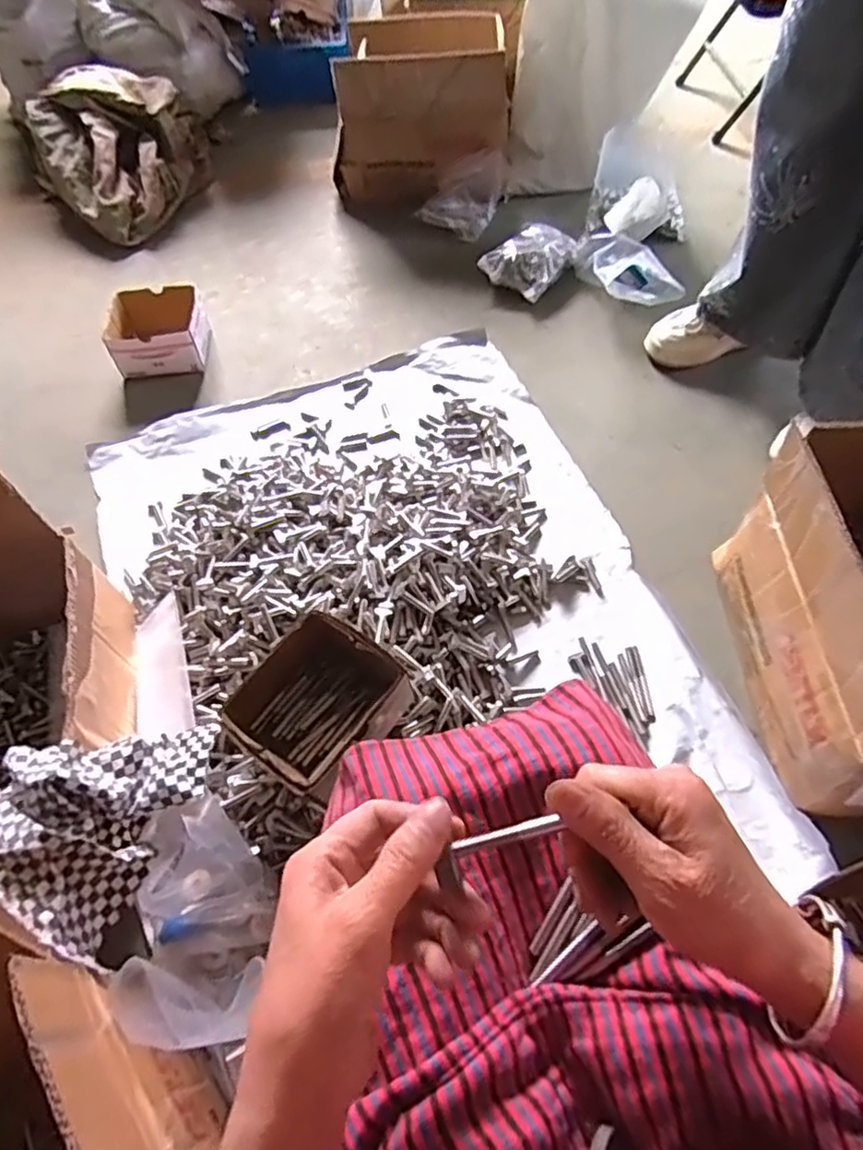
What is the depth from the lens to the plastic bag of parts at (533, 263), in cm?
127.5
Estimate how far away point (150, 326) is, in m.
1.14
